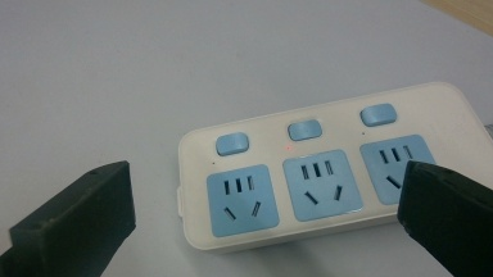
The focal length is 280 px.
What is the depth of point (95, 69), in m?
0.242
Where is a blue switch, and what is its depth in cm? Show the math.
Location: (378, 114)
Endpoints: (361, 118), (395, 111)
Apparent size = √((395 - 361)² + (118 - 111)²) = 35 px
True size ≈ 1.9 cm
Depth = focal length · true size / apparent size = 280 · 1.9 / 35 = 15.2 cm
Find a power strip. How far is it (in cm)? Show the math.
Location: (293, 173)
Endpoints: (179, 199), (488, 136)
Apparent size = √((488 - 179)² + (199 - 136)²) = 315 px
True size ≈ 16.5 cm
Depth = focal length · true size / apparent size = 280 · 16.5 / 315 = 14.7 cm
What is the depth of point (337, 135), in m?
0.154
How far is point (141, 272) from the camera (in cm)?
16.4
